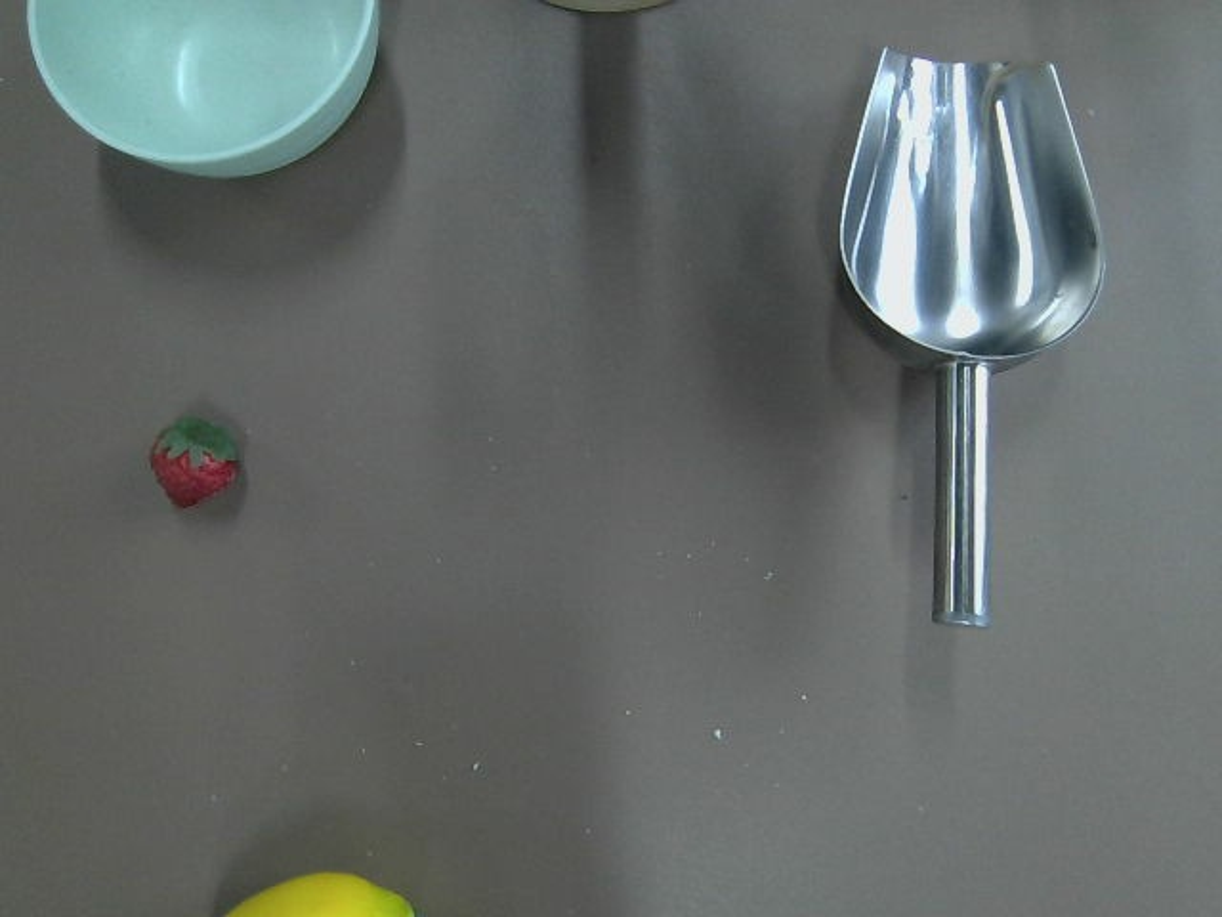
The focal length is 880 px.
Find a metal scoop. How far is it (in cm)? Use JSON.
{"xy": [969, 224], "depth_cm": 35.0}
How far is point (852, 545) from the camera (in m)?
0.35
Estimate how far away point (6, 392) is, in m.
0.38
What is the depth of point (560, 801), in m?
0.35
